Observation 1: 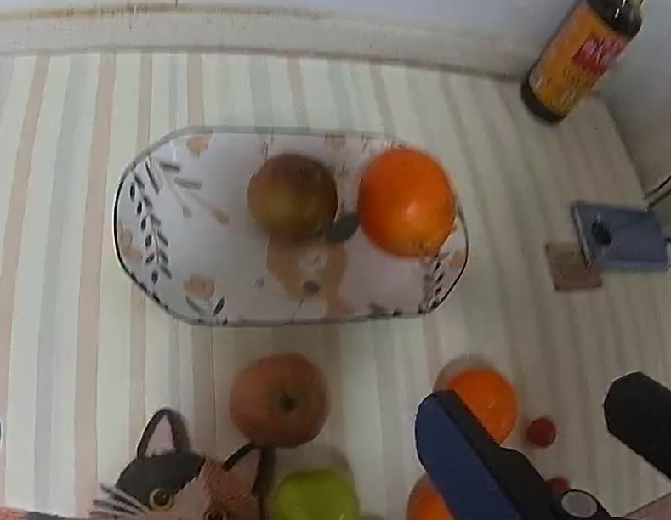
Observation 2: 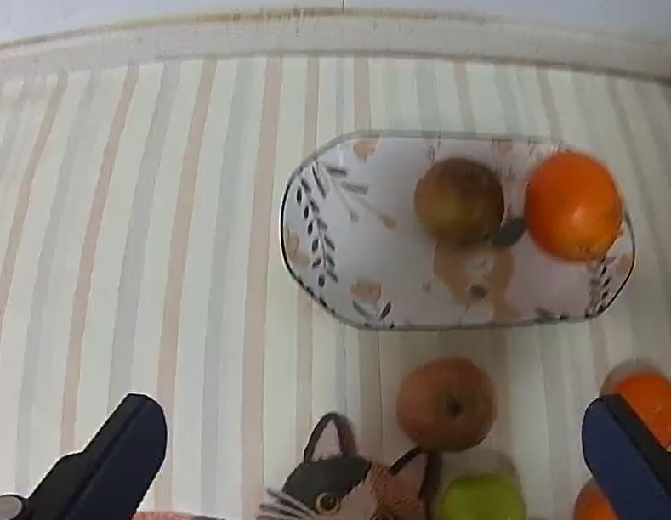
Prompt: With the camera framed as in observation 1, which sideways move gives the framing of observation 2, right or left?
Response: left

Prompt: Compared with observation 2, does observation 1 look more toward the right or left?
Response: right

